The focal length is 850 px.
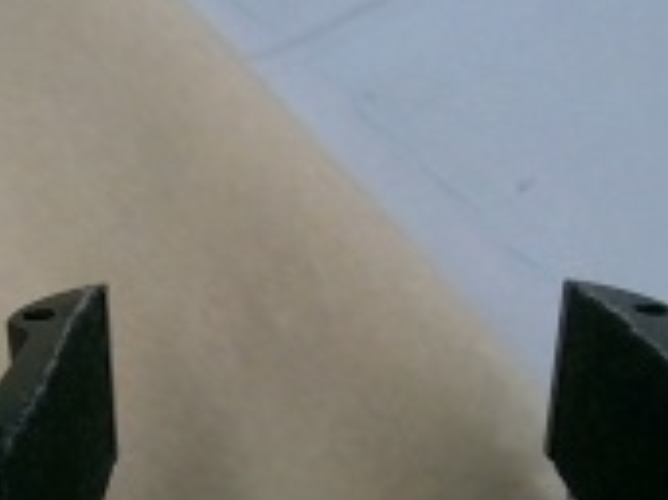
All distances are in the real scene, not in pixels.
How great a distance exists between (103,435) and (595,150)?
122mm

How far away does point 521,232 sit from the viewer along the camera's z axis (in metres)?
0.164

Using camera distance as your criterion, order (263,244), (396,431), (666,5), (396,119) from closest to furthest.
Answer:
(396,431)
(263,244)
(396,119)
(666,5)

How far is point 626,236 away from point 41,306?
0.113m

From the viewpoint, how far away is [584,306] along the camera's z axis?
96mm

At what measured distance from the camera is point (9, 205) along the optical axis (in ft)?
0.533

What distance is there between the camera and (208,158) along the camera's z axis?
16.8cm

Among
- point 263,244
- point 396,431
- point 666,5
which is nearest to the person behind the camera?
point 396,431

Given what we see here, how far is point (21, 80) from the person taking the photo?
18.2 cm

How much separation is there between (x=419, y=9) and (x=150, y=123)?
0.068m

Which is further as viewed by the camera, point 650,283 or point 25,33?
point 25,33

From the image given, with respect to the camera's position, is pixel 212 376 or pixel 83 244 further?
pixel 83 244

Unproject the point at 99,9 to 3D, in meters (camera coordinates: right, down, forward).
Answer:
(-0.054, -0.055, 0.196)

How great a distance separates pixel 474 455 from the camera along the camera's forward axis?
120mm

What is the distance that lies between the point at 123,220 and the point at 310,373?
58 mm

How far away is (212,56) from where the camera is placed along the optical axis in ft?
0.616

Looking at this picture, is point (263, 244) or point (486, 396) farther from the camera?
point (263, 244)

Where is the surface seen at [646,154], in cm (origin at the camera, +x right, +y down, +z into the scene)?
(6.1, -1.9, 17.7)

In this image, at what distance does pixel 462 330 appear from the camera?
136 mm

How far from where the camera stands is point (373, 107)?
182 millimetres

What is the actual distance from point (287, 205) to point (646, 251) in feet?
0.219

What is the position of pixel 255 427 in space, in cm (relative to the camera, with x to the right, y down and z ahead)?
(-1.1, 2.5, 11.7)
